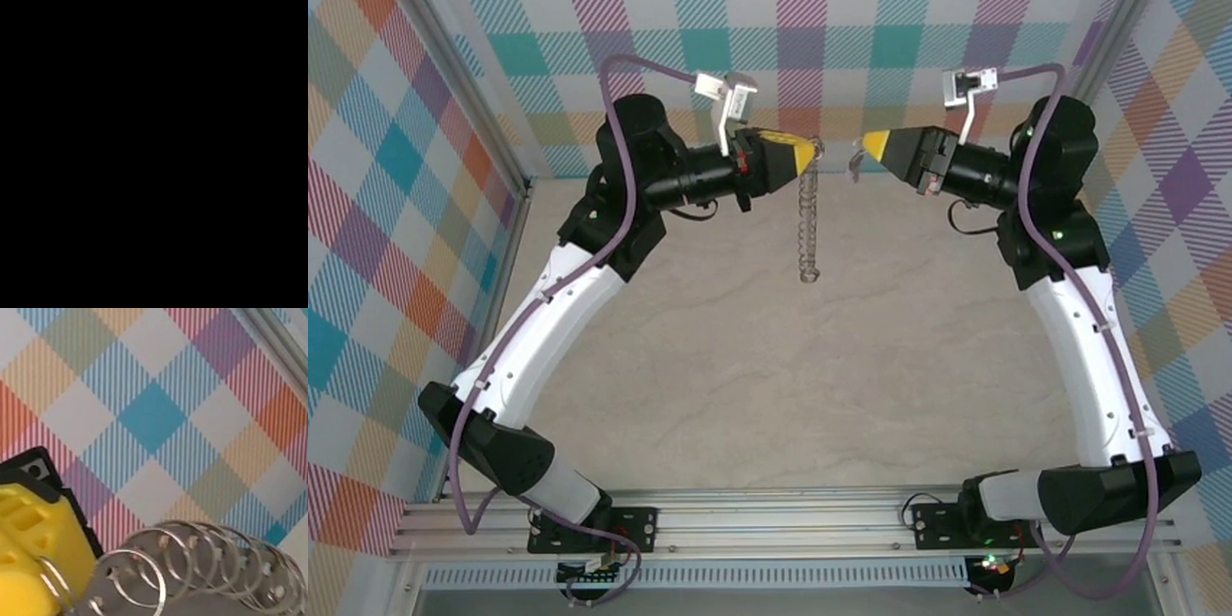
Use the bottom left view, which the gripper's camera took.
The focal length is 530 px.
How far are point <37, 323> and point <303, 515> from each other? I need it in cm. Reply in plain English.
Roughly 54 centimeters.
which is nearer, point <161, 373> or point <193, 612>
Reply in plain English.
point <193, 612>
For this photo, is point <303, 515> or point <37, 323> closer to the camera? Reply in plain English.
Looks like point <37, 323>.
From the camera, how far is point <174, 400>? I need it in cm. Reply in plain English.
Estimated at 87 centimeters.
From the camera's point of view, which is nearer: point <240, 603> or point <238, 488>? Reply in plain English.
Point <240, 603> is closer.
Any idea how far point <238, 488> is from point <240, 603>? I need it in cm. Reply in plain English.
The distance is about 78 centimeters.
